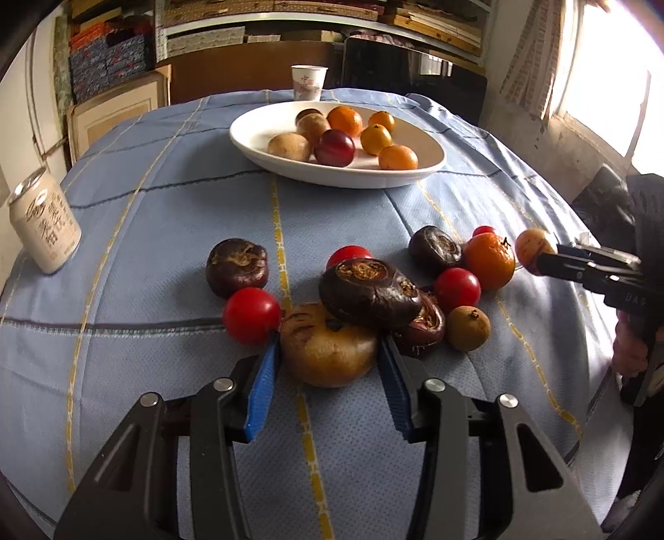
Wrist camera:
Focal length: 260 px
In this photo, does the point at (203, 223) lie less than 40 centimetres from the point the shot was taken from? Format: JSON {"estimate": true}
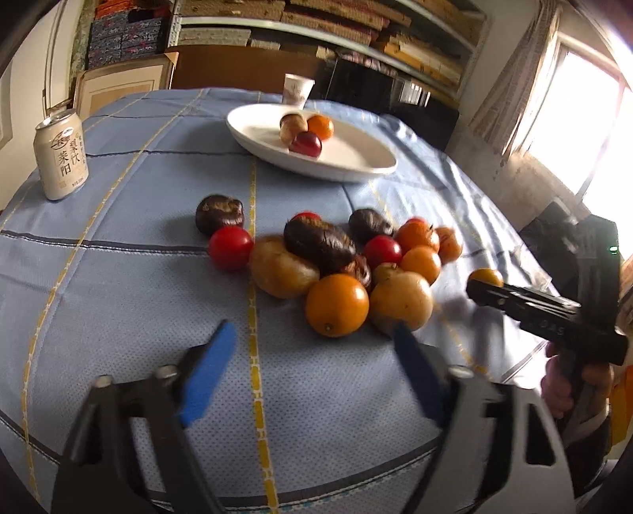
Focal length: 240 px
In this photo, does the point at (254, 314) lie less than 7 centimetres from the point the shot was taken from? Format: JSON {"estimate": false}
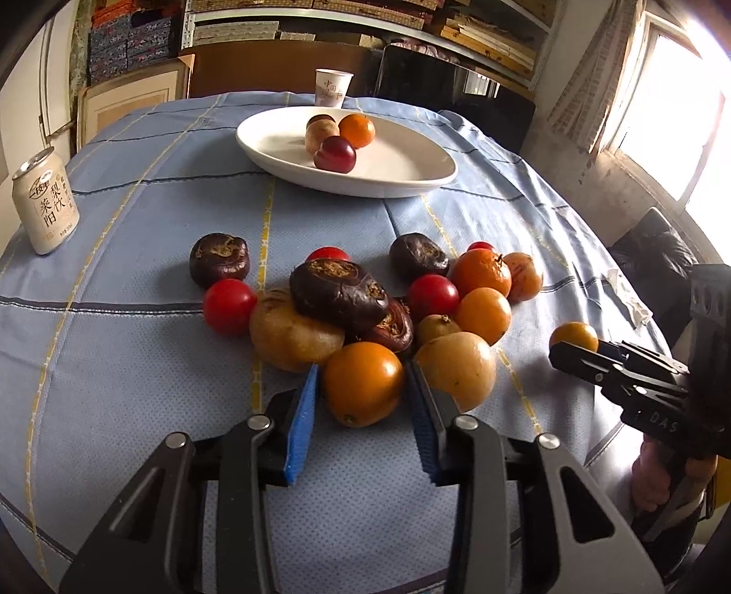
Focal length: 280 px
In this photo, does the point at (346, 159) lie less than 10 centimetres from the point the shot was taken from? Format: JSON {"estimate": false}
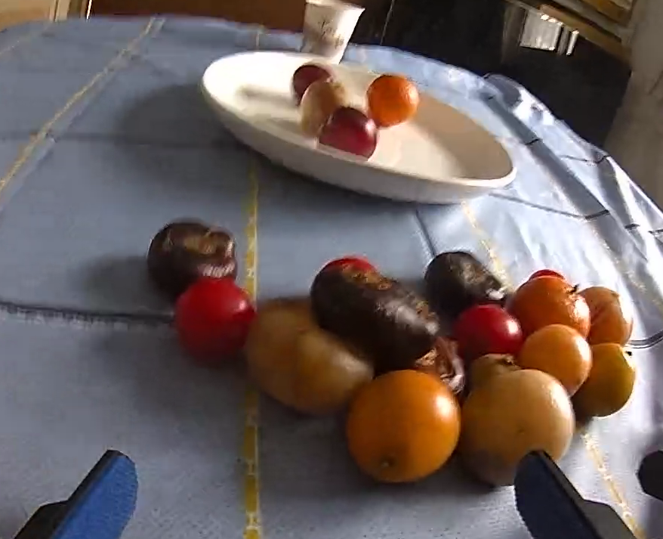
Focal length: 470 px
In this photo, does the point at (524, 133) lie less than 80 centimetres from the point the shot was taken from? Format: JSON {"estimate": true}
